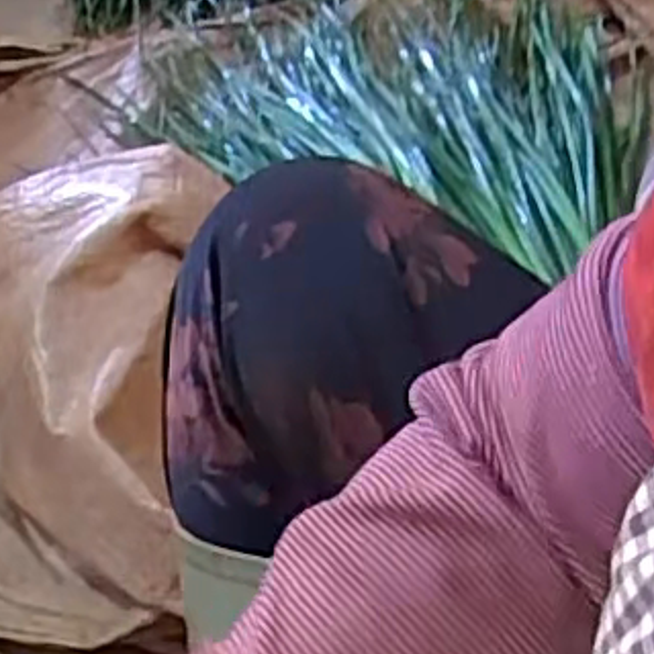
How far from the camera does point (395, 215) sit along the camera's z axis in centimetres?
47.6

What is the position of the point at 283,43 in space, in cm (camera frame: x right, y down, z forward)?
(-4.0, -25.9, 106.5)

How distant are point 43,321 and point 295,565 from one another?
0.345 metres

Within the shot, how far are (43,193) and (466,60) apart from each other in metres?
0.458

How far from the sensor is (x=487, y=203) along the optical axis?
0.923 meters

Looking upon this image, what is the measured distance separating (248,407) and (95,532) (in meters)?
0.216

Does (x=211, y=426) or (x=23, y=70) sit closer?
(x=211, y=426)

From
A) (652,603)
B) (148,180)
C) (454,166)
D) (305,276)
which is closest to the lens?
(652,603)

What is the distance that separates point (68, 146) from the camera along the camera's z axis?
99.9cm

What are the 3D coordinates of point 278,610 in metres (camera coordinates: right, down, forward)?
(-0.014, 0.083, 0.347)

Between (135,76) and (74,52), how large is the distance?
66 mm

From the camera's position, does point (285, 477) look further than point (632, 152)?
No

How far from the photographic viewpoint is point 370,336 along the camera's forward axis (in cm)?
46.0

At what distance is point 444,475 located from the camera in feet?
1.122

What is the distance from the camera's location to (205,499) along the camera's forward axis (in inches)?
18.81

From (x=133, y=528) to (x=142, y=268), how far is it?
0.162m

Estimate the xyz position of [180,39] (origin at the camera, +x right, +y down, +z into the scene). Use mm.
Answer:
(-133, -261, 1051)

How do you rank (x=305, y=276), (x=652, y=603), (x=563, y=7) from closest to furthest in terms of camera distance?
(x=652, y=603) < (x=305, y=276) < (x=563, y=7)

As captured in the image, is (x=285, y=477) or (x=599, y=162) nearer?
(x=285, y=477)

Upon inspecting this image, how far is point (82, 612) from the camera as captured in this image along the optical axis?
2.275ft

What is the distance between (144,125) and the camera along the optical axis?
1.002m

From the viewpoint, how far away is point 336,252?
18.24 inches

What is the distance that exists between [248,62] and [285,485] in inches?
25.91
